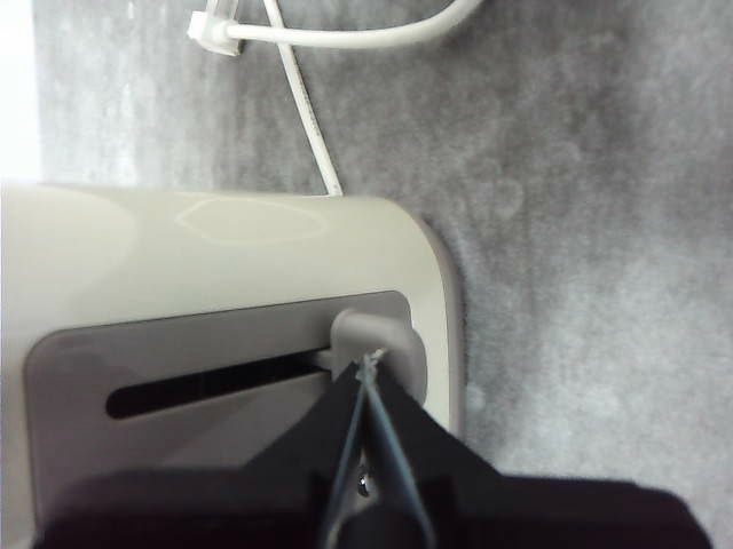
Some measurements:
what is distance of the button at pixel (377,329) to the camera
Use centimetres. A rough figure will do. 15 centimetres
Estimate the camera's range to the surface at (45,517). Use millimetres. 105 millimetres
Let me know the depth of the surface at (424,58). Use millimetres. 222 millimetres
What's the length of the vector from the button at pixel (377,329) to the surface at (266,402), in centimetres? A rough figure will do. 4 centimetres
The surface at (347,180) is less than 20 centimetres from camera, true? nope
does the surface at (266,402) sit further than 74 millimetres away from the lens yep
